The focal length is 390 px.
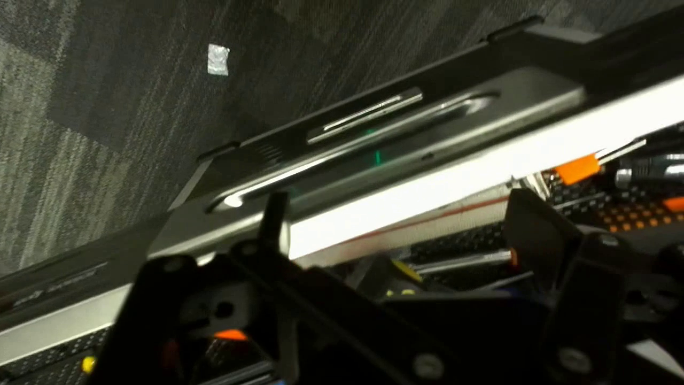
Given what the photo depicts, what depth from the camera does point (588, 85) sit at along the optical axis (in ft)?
0.550

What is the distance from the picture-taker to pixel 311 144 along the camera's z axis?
26.66 inches

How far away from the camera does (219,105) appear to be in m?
1.042

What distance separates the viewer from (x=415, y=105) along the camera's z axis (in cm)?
65.9

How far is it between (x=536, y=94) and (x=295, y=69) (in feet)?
2.967

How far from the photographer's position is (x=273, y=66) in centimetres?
100.6

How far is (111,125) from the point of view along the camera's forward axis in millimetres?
1051

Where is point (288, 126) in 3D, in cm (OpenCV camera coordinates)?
(-12.8, -13.6, 86.9)

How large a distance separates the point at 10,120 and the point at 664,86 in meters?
1.350

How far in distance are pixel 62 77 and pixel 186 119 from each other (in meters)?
0.310

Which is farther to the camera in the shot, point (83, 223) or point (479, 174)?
point (83, 223)

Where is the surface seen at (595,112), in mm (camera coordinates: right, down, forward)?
(96, -29, 149)

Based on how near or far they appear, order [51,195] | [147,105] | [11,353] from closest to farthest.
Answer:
[11,353] → [147,105] → [51,195]

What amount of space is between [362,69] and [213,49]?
1.244 ft

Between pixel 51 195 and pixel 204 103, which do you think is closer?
pixel 204 103

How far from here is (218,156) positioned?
2.868 ft

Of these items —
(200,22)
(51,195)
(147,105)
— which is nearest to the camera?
(200,22)

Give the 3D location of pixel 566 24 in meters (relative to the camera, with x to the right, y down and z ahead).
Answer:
(0.567, -0.419, 1.002)

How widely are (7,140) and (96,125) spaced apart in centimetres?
25.4

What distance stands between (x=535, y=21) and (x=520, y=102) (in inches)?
34.53

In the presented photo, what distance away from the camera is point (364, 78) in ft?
3.399

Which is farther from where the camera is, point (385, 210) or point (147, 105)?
point (147, 105)

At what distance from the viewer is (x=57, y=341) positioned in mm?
189
